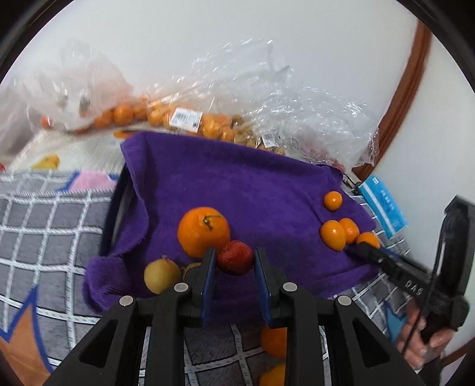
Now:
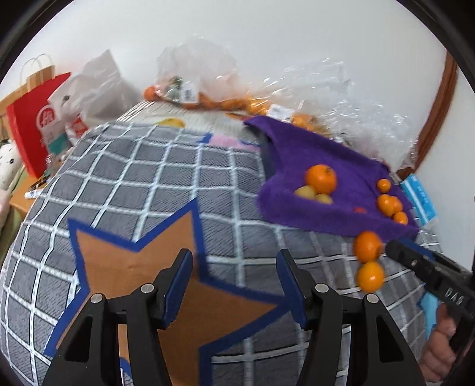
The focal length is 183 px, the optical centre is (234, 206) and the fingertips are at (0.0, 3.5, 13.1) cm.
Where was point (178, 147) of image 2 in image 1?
[38, 202]
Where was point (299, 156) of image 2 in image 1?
[196, 183]
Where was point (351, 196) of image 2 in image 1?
[279, 233]
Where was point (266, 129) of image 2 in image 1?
[130, 154]
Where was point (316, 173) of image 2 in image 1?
[189, 228]
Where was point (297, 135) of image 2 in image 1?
[196, 151]
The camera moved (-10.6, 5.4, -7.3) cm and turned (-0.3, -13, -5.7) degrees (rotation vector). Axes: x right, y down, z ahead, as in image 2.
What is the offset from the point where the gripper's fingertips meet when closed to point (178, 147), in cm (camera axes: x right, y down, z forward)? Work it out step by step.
Match in image 1: (38, 202)
Lens distortion: too large to triangulate
Depth by eye ~ 22.6 cm
Right of the camera ~ -7.5 cm
Down from the camera ~ -7.8 cm
Offset = (right, down, depth) - fingertips = (-7.5, -7.8, 22.6) - (0.0, 3.5, 13.1) = (-7.5, -11.3, 9.5) cm
Between the fingers? no
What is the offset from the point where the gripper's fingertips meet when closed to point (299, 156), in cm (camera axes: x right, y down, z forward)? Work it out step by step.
Match in image 1: (196, 183)
Lens distortion: too large to triangulate
Depth by eye ~ 28.8 cm
Right of the camera ~ 10.9 cm
Down from the camera ~ -8.5 cm
Offset = (right, down, depth) - fingertips = (10.9, -8.5, 28.8) - (0.0, 3.5, 13.1) = (10.9, -12.0, 15.7) cm
Between the fingers? no
